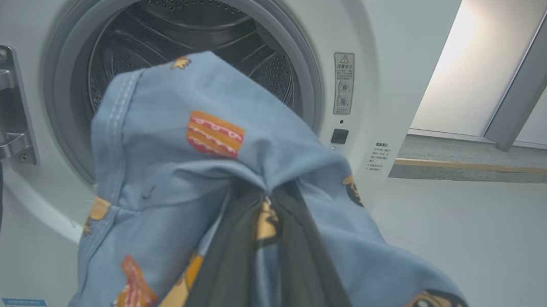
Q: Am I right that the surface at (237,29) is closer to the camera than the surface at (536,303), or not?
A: Yep.
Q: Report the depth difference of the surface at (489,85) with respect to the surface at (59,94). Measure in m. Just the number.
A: 1.09
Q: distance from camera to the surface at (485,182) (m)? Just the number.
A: 1.29
